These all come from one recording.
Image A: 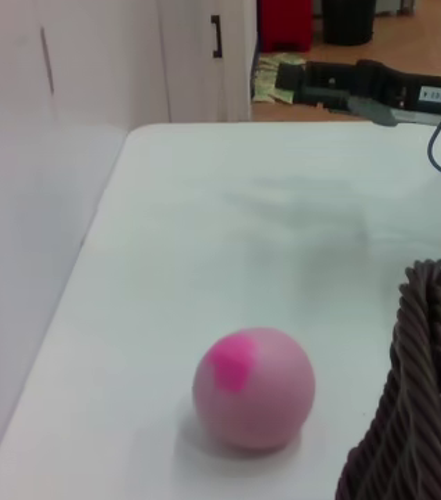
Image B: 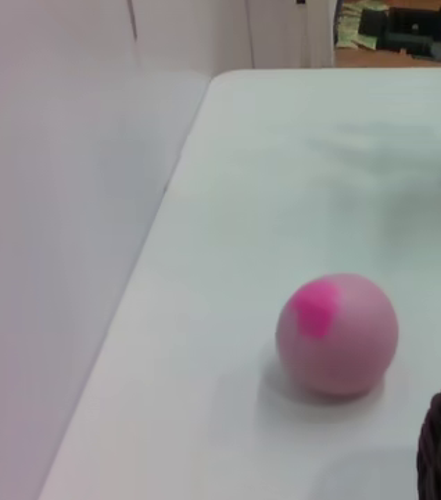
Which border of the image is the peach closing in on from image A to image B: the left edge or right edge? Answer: right edge
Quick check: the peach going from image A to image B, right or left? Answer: right
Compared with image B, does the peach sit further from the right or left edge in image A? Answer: right
